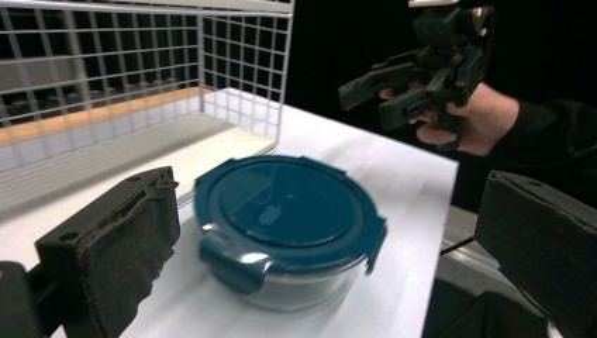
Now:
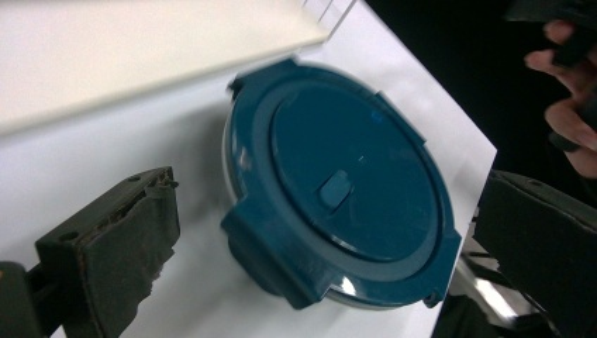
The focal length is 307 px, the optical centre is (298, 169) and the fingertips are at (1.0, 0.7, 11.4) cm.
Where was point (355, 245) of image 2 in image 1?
[289, 241]
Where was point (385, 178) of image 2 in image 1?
[311, 199]
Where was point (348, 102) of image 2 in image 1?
[277, 167]
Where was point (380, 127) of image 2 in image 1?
[305, 174]
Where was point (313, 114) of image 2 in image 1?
[250, 182]
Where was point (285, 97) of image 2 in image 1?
[229, 179]
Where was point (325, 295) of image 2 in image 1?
[269, 272]
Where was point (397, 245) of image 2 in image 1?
[326, 233]
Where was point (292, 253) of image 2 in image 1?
[240, 255]
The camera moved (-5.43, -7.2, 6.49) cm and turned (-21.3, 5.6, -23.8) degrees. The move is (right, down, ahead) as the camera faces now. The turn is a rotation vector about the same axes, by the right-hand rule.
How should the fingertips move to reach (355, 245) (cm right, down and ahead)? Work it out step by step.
Match in image 1: (289, 241)
Lens distortion: small
Without the rotation = (289, 241) rotated by (21.3, -5.6, 23.8) degrees = (255, 113)
Parallax in y = 113 − 245 = -132 px
Pixels from centre = 113 − 169 = -56 px
Depth = (focal length × move down − pixels from centre × move ahead) ÷ parallax = (307 × (-7.2) − (-56) × 6.49) ÷ (-132) = (-2210.4 − (-363.44)) ÷ (-132) = -1846.96 ÷ (-132) = 14.0 cm
Right of the camera = (x − centre x) × depth ÷ focal length = (355 − 298) × 14.0 ÷ 307 = 2.6 cm
Down from the camera = (y − centre y) × depth ÷ focal length = (245 − 169) × 14.0 ÷ 307 = 3.5 cm
From the fingertips = (right, down, depth) − fingertips = (2.6, 3.5, 14.0) − (1.0, 0.7, 11.4) = (1.6, 2.8, 2.6) cm
If I closed now, would that point be between the fingertips? no
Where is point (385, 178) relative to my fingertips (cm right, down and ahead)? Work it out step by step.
Match in image 1: (311, 199)
Lens distortion: small
Without the rotation = (311, 199) rotated by (21.3, -5.6, 23.8) degrees = (292, 82)
Parallax in y = 82 − 178 = -96 px
Pixels from centre = 82 − 169 = -87 px
Depth = (focal length × move down − pixels from centre × move ahead) ÷ parallax = (307 × (-7.2) − (-87) × 6.49) ÷ (-96) = (-2210.4 − (-564.63)) ÷ (-96) = -1645.77 ÷ (-96) = 17.1 cm
Right of the camera = (x − centre x) × depth ÷ focal length = (385 − 298) × 17.1 ÷ 307 = 4.8 cm
Down from the camera = (y − centre y) × depth ÷ focal length = (178 − 169) × 17.1 ÷ 307 = 0.5 cm
From the fingertips = (right, down, depth) − fingertips = (4.8, 0.5, 17.1) − (1.0, 0.7, 11.4) = (3.8, -0.2, 5.7) cm
If I closed now, would that point be between the fingertips? no
